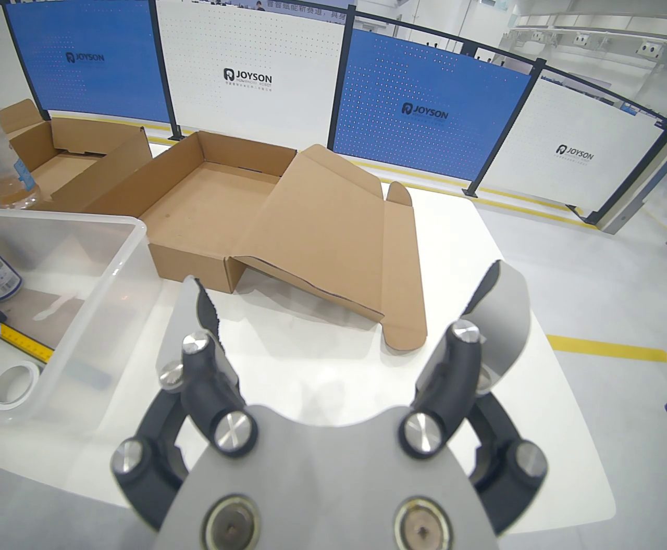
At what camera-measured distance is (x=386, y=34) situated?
5.905 feet

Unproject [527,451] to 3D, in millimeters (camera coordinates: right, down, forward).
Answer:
(51, 49, 61)

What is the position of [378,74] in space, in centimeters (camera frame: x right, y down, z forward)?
(35.4, -149.8, 190.2)

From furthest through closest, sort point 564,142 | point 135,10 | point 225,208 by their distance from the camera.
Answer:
point 564,142 → point 135,10 → point 225,208

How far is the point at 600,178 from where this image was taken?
2217 mm

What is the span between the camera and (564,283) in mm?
1707

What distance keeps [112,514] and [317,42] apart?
2.477 metres

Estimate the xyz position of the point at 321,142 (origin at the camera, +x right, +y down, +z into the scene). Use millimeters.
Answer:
(-109, -1157, 2329)

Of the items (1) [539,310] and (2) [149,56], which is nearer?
(1) [539,310]

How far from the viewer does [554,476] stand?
0.233 metres

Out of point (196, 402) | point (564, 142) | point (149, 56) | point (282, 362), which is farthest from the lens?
point (564, 142)

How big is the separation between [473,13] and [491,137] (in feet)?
4.420

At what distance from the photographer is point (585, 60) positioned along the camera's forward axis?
7.312 feet

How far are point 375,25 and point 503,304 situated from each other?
8.189 ft

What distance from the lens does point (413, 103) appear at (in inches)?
79.75

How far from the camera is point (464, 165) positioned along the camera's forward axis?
2.355 meters

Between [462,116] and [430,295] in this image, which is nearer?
[430,295]

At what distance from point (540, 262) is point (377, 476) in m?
2.365

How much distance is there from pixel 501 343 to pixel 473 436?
0.809 ft

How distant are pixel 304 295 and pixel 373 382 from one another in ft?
0.457

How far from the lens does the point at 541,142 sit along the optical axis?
2.085m

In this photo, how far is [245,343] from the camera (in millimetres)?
284

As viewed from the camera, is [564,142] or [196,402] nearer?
[196,402]
